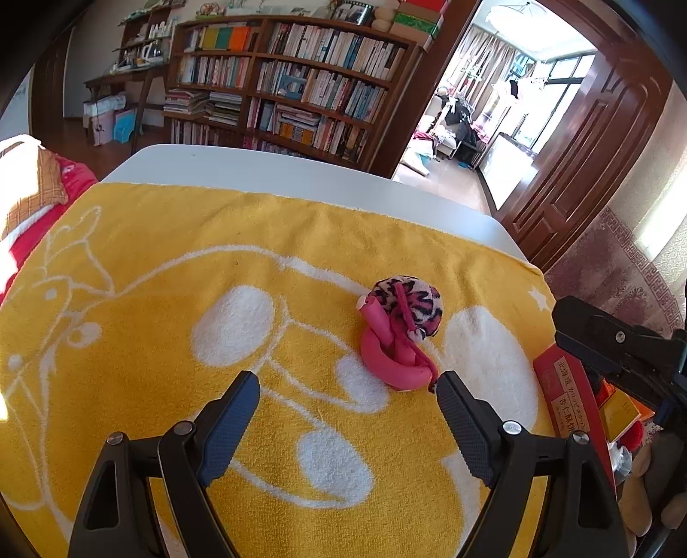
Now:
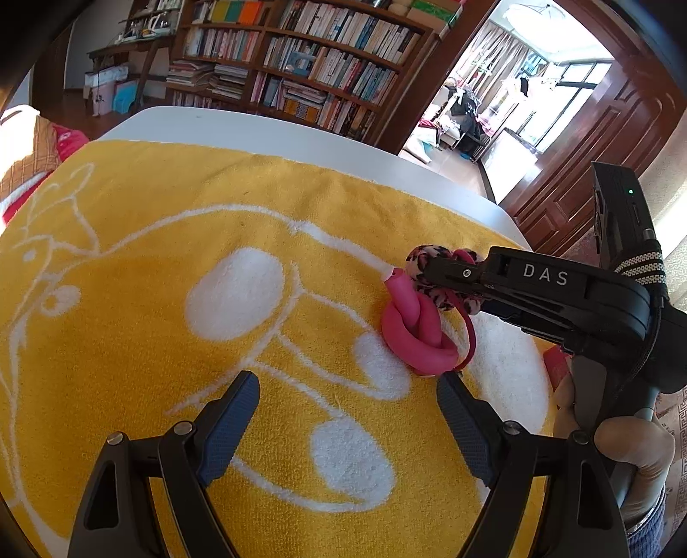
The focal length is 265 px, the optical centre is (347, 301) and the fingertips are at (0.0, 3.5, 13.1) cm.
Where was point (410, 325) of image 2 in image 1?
[385, 346]
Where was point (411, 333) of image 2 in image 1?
[386, 353]
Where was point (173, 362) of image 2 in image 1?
[183, 385]
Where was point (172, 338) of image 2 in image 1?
[181, 365]
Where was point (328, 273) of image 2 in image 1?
[312, 303]
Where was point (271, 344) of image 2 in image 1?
[263, 368]
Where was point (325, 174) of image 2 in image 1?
[312, 207]
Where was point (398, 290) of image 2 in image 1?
[371, 316]
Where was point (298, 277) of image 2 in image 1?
[286, 309]
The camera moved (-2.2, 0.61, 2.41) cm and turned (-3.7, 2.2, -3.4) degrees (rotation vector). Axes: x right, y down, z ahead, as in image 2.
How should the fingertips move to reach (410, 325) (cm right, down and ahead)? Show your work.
Match in image 1: (385, 346)
Lens distortion: small
Corrected for the turn = (385, 346) rotated by (3.7, -2.2, 3.4) degrees = (372, 330)
Disparity in x = 372 - 410 = -38 px
Pixels from centre = 372 - 347 = 25 px
Depth = (focal length × move right - pixels from centre × move ahead) / disparity = (265 × (-2.2) - 25 × 2.41) / (-38) = (-583 - 60.25) / (-38) = -643.25 / (-38) = 16.9 cm
Right of the camera = (x - centre x) × depth / focal length = (410 - 347) × 16.9 / 265 = 4.0 cm
Down from the camera = (y - centre y) × depth / focal length = (325 - 301) × 16.9 / 265 = 1.5 cm
From the fingertips = (right, down, depth) - fingertips = (4.0, 1.5, 16.9) - (0.0, 3.5, 13.1) = (4.0, -2.0, 3.8) cm
Between the fingers? no
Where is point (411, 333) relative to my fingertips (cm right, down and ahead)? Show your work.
Match in image 1: (386, 353)
Lens distortion: small
Corrected for the turn = (386, 353) rotated by (3.7, -2.2, 3.4) degrees = (373, 337)
Disparity in x = 373 - 411 = -38 px
Pixels from centre = 373 - 347 = 26 px
Depth = (focal length × move right - pixels from centre × move ahead) / disparity = (265 × (-2.2) - 26 × 2.41) / (-38) = (-583 - 62.66) / (-38) = -645.66 / (-38) = 17.0 cm
Right of the camera = (x - centre x) × depth / focal length = (411 - 347) × 17.0 / 265 = 4.1 cm
Down from the camera = (y - centre y) × depth / focal length = (333 - 301) × 17.0 / 265 = 2.1 cm
From the fingertips = (right, down, depth) - fingertips = (4.1, 2.1, 17.0) - (0.0, 3.5, 13.1) = (4.1, -1.4, 3.9) cm
Between the fingers? no
